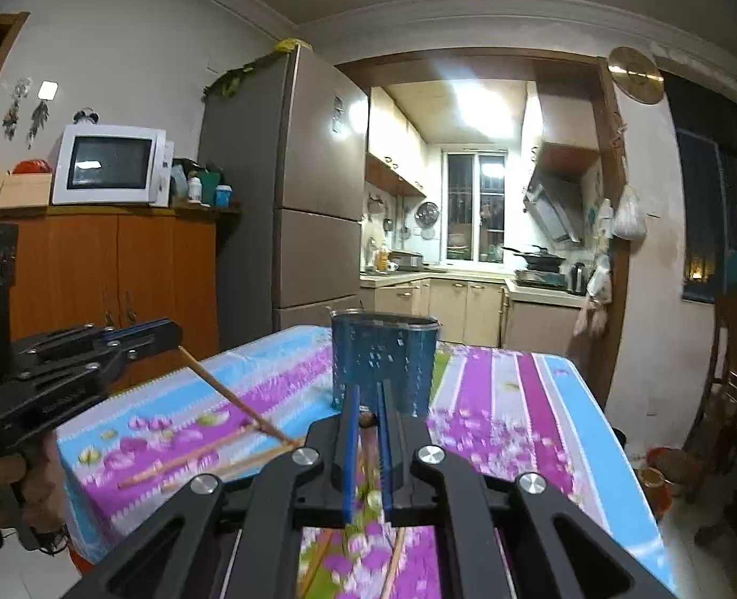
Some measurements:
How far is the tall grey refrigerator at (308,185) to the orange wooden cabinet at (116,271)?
0.741 meters.
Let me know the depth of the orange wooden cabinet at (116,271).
0.738 meters.
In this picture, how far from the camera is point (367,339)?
0.425 meters.
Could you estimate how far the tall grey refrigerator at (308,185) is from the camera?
1.157 meters.
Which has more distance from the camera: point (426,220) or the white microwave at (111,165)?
Point (426,220).
